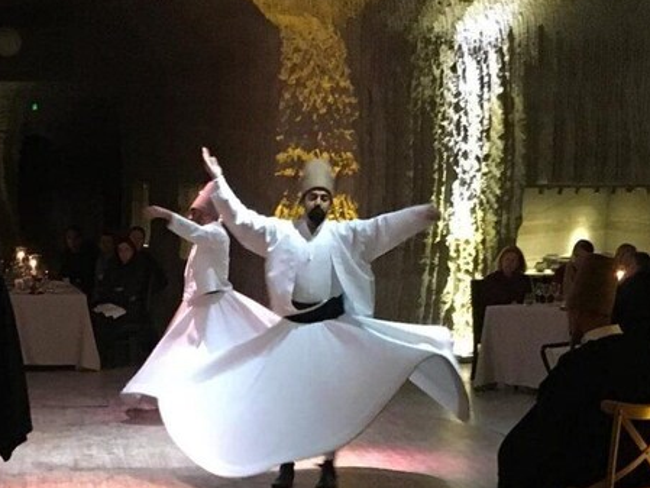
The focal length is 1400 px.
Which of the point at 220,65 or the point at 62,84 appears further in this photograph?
the point at 62,84

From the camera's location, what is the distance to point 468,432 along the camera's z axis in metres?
9.19

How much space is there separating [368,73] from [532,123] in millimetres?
2359

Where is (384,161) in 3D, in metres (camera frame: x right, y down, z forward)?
(0.50, -0.70, 11.99)

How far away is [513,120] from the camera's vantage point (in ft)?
43.0

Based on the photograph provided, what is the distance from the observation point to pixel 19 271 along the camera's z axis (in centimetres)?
1259

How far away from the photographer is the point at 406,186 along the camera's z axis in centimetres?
1221

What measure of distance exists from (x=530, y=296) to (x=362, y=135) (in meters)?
1.93

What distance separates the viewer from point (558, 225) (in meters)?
14.1

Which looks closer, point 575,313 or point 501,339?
point 575,313

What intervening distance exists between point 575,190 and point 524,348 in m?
3.70

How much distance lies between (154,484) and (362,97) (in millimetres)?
4985

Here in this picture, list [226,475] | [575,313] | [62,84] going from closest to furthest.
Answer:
[575,313], [226,475], [62,84]

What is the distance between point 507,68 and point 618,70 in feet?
4.33

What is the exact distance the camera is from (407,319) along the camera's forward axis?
12518mm

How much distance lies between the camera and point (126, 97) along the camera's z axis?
18337 mm

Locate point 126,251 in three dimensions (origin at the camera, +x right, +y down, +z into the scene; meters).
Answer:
(-1.77, 0.06, 12.46)

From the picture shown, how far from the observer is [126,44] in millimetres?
16769

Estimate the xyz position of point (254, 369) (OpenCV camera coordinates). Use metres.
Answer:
(-0.38, 0.68, 7.50)

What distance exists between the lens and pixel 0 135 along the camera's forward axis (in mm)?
21425

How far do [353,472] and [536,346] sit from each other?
10.4ft

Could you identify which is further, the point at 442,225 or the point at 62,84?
the point at 62,84

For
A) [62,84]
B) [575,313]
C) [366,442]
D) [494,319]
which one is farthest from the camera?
[62,84]
